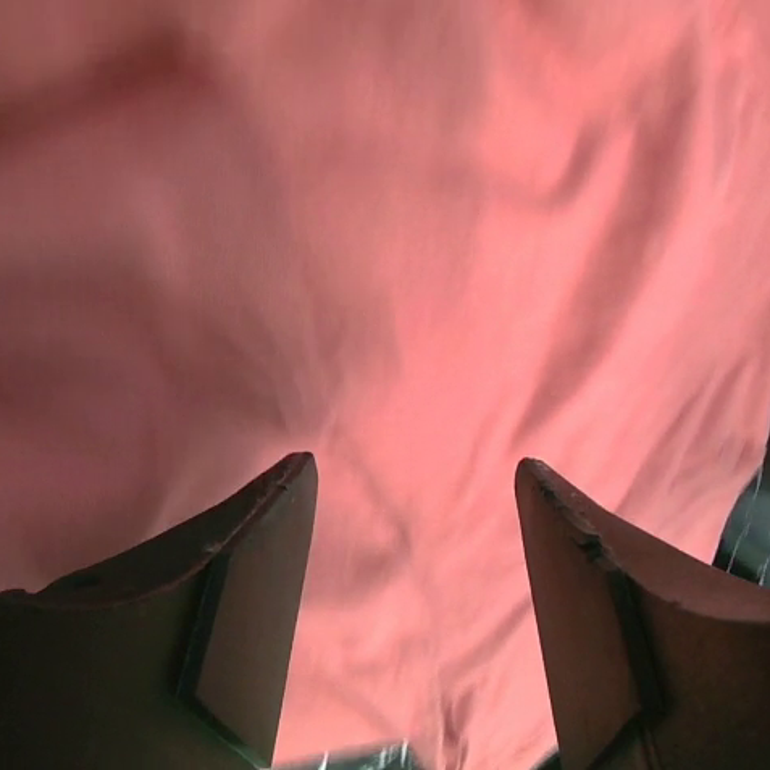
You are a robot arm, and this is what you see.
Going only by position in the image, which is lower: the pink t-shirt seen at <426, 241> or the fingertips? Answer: In the image, the fingertips appear lower than the pink t-shirt seen at <426, 241>.
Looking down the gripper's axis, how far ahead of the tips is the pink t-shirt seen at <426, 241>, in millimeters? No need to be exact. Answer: About 53mm, forward only.
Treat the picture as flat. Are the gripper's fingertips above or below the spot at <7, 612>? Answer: In the picture, the gripper's fingertips are above the spot at <7, 612>.
